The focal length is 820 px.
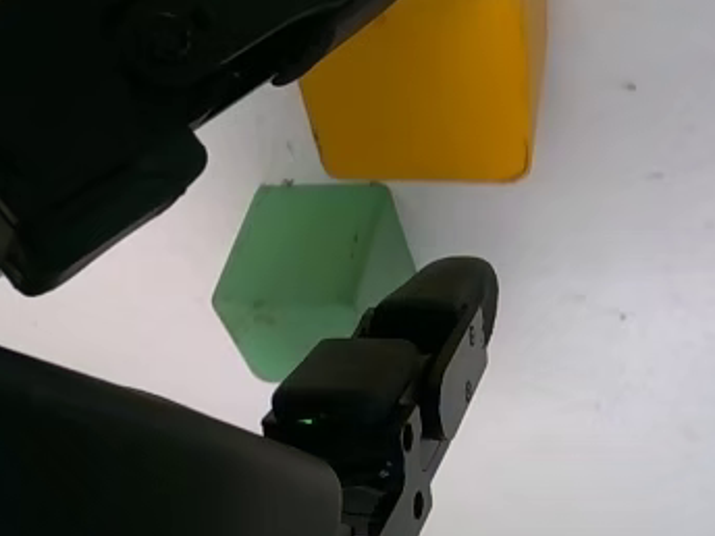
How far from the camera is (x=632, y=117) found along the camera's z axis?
224 mm

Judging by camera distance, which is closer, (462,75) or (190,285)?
(462,75)

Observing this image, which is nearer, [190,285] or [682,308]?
[682,308]

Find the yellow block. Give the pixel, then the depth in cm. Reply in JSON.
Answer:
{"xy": [452, 57], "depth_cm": 16.0}

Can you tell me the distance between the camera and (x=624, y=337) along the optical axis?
29.9cm

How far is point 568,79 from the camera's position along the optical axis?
21.8cm

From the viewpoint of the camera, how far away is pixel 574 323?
0.300 meters

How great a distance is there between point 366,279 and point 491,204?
0.159 ft

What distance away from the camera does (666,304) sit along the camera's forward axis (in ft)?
0.918

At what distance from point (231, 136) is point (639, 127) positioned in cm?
12.2

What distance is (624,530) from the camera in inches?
16.64

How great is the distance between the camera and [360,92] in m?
0.173

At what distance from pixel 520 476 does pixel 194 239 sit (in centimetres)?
20.1

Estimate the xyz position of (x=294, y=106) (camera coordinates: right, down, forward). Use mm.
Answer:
(-20, -49, 248)

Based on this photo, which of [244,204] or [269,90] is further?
[244,204]

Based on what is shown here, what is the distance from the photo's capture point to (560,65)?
8.48 inches

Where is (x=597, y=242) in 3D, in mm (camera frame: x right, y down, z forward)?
(74, -8, 264)

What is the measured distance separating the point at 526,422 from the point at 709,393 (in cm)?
7.7

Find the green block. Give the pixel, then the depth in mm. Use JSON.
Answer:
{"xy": [308, 273], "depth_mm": 245}
